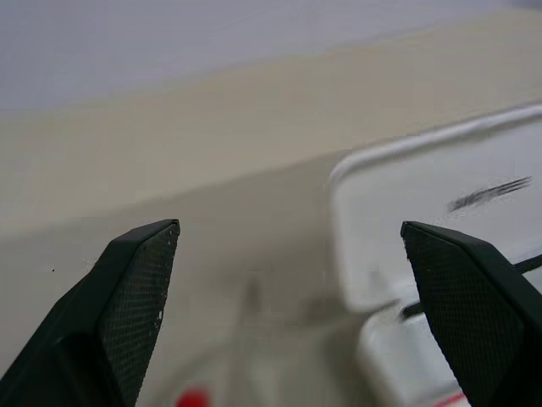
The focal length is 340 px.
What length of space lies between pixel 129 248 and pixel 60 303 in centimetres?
1.7

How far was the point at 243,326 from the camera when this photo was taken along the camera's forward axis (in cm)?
20.1

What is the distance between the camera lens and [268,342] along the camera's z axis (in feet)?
0.634

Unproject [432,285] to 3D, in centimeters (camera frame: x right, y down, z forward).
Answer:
(4.2, 2.0, 8.7)

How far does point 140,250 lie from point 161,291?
18 mm

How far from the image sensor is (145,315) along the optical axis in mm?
75

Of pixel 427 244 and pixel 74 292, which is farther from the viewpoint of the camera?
pixel 427 244

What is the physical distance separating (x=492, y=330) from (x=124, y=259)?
0.076 metres

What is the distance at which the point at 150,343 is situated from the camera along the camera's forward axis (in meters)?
0.078

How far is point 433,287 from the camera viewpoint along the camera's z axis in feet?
0.283

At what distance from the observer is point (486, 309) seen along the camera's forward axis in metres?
0.067

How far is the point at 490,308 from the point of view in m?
0.066

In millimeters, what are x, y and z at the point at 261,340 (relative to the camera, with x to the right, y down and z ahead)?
(-5, 77, 194)

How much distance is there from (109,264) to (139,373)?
0.025 meters

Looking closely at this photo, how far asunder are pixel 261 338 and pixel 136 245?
0.462ft

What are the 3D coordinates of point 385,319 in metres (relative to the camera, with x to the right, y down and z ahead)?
(0.066, 0.064, 0.191)

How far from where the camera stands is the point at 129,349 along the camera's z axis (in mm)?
68

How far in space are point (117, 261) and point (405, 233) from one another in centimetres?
8.2

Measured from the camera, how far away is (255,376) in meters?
0.180
